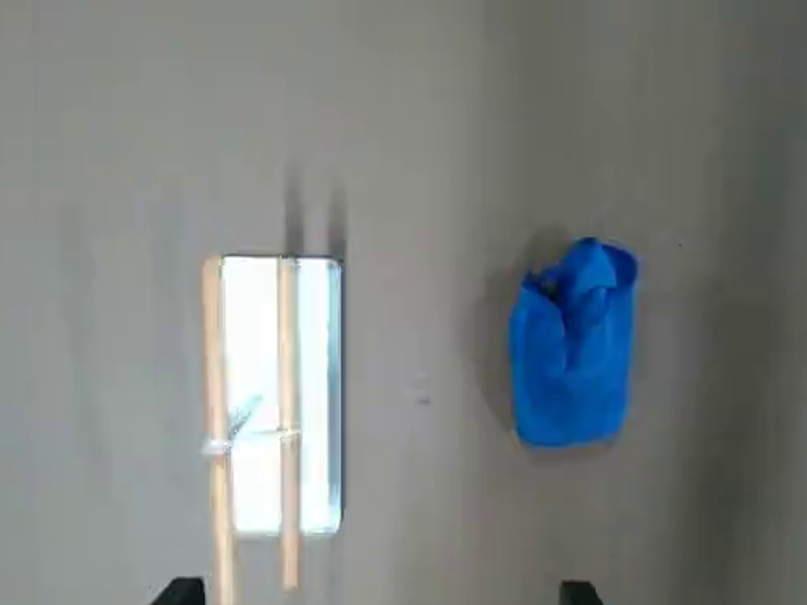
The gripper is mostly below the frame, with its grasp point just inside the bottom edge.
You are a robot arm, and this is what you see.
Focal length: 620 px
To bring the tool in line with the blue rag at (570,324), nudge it right.
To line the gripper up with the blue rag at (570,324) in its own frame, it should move 125 millimeters right and 59 millimeters up.
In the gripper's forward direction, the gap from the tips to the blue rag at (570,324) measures 361 millimeters.
